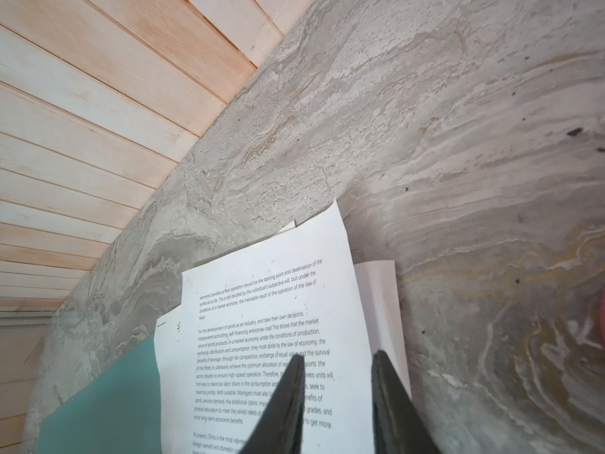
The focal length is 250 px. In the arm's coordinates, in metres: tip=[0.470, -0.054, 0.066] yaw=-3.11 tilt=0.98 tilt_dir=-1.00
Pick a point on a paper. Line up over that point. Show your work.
Paper: pixel (270, 303)
Going straight down, the gripper lands at: (388, 351)
Error right in the image ≈ -0.092 m
Error up in the image ≈ 0.025 m
Image right, in the arm's axes = (cos(yaw), sin(yaw)) = (cos(-3.11), sin(-3.11)) = (-1.000, -0.032)
Image up, in the arm's axes = (-sin(yaw), cos(yaw)) = (0.032, -1.000)
Move = error right * image right + error up * image up = -0.092 * (-1.000, -0.032) + 0.025 * (0.032, -1.000) = (0.093, -0.022) m
New position = tip + move = (0.470, -0.054) + (0.093, -0.022) = (0.563, -0.076) m
Distance to move = sqrt(0.093^2 + (-0.022)^2) = 0.096 m
Lined up before moving (within 0.02 m)? 0.096 >= 0.02, so no
